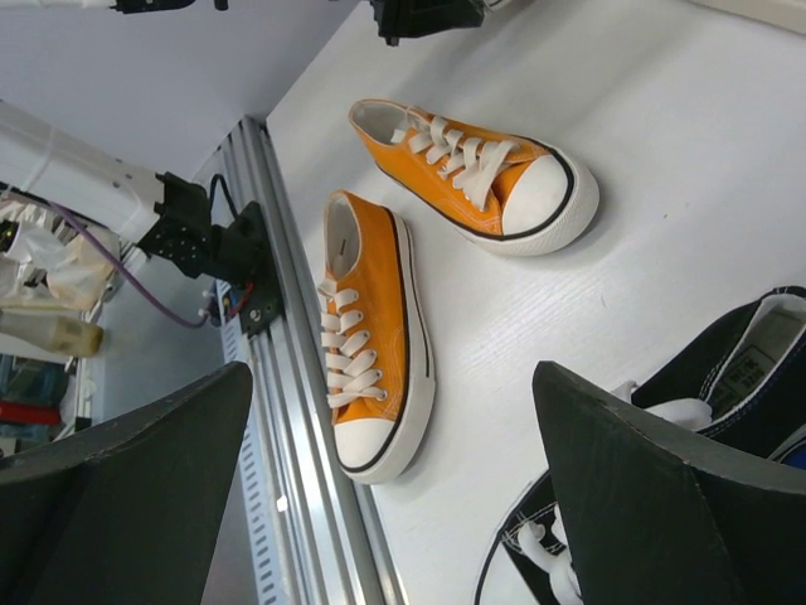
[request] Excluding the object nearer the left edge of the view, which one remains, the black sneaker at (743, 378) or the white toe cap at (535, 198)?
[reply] The black sneaker
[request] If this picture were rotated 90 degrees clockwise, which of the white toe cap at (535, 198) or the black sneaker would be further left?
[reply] The black sneaker
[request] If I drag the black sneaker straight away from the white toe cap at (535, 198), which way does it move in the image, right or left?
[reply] Right
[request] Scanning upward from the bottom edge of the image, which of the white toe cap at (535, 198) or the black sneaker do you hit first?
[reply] The black sneaker
